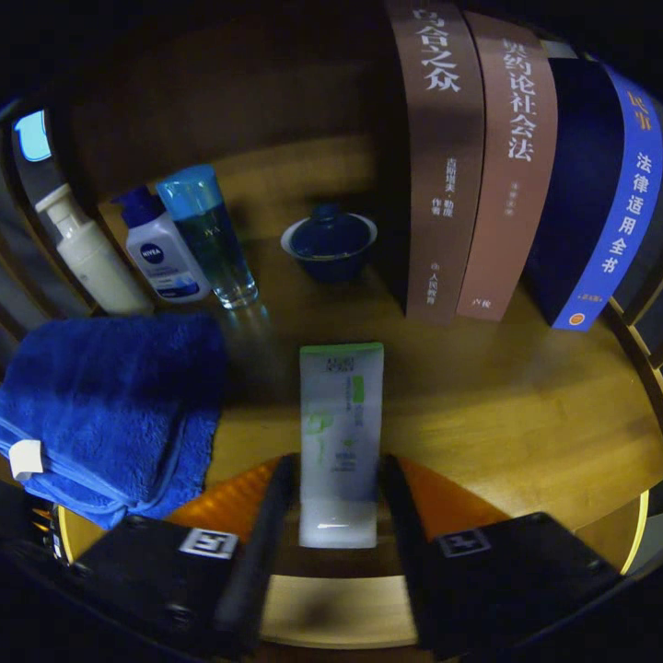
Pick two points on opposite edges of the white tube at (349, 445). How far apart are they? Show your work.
Actual size: about 4.1 cm
Edges: (302, 445), (379, 445)
Size in pixels = 379 - 302 = 77 px
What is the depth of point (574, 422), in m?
0.15
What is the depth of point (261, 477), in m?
0.12
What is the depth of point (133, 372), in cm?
13.5
